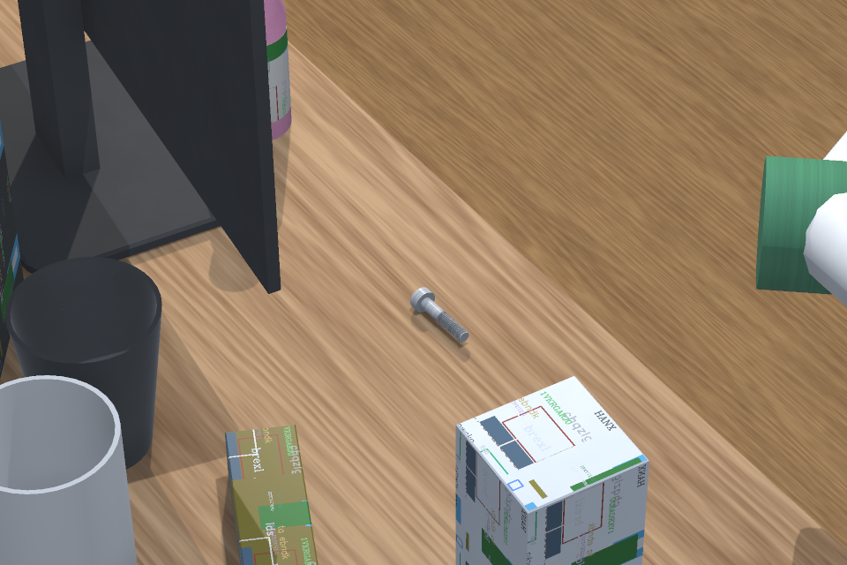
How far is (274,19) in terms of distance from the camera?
1768mm

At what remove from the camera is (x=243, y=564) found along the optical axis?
1.496 metres

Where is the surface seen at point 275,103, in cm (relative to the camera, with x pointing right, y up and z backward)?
(-10.0, 12.1, -181.1)

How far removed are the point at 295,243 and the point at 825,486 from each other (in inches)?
44.63

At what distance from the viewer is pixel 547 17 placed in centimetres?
333.9

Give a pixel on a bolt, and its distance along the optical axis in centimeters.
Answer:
(428, 305), 169.0 centimeters

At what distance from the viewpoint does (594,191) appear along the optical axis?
3090 mm

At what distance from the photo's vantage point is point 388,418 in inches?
64.20

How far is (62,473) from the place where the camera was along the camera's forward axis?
5.091 feet

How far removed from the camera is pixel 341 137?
183.2 centimetres

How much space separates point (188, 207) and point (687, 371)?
3.935ft

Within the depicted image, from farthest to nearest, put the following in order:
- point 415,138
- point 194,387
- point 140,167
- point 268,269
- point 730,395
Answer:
point 415,138
point 730,395
point 140,167
point 194,387
point 268,269

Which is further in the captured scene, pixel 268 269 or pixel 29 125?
pixel 29 125

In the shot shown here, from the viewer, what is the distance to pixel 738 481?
1589mm

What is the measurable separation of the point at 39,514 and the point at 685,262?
1638 mm

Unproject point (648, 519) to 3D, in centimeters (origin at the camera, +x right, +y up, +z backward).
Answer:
(13.3, -13.9, -156.8)

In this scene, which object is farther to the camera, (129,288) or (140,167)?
(140,167)

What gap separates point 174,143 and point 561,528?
1.349 feet
